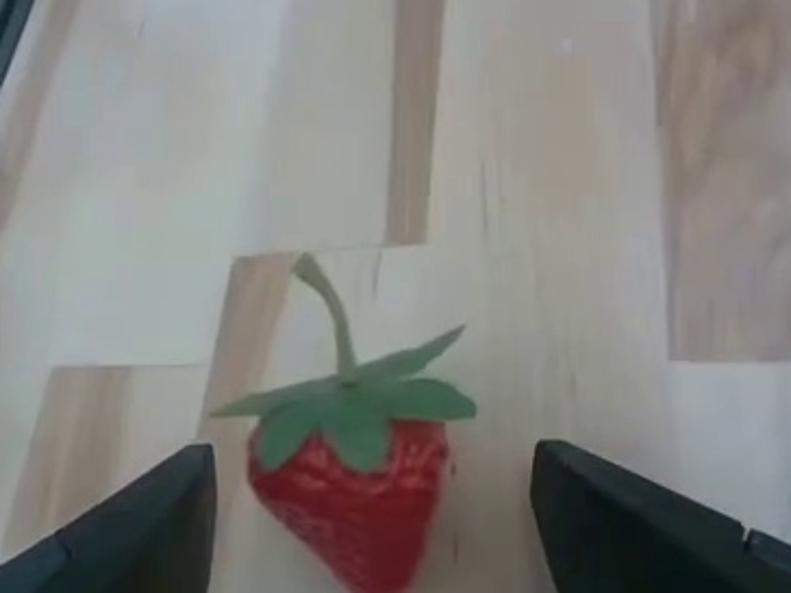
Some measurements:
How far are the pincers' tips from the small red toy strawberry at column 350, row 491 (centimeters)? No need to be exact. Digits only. 2
